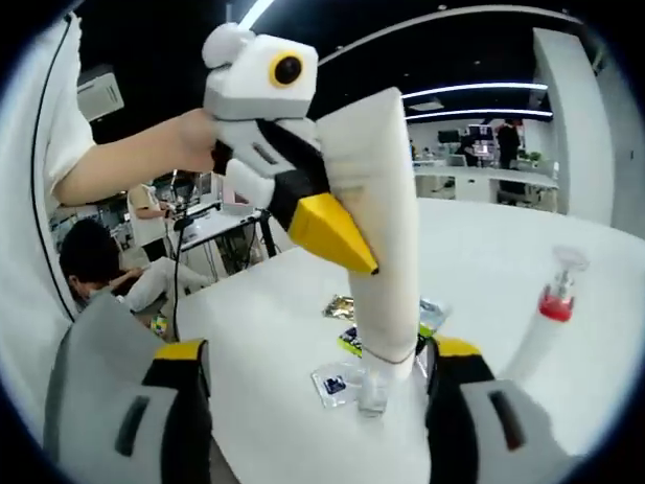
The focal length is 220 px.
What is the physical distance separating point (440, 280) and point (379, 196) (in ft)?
1.164

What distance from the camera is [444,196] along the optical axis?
3.723 m

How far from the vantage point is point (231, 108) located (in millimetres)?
111

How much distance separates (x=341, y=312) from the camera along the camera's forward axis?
0.352m

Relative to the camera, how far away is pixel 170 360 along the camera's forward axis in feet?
0.228

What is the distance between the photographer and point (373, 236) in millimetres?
101

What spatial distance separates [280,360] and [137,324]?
23.6 cm

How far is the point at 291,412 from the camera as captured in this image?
0.615ft

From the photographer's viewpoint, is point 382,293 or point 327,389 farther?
point 327,389

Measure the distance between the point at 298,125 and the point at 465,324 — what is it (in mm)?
324

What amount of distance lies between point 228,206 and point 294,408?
760 millimetres

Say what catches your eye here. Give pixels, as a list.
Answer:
- small clear packet (335, 383)

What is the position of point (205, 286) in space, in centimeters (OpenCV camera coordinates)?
(-80.7, 31.0, 134.0)

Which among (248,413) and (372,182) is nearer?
(372,182)

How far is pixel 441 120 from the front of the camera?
4.479 m

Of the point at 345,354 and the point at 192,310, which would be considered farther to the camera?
the point at 192,310

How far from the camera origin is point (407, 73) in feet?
9.935

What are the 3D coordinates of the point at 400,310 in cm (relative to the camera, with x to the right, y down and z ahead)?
(4.2, 3.7, 10.9)
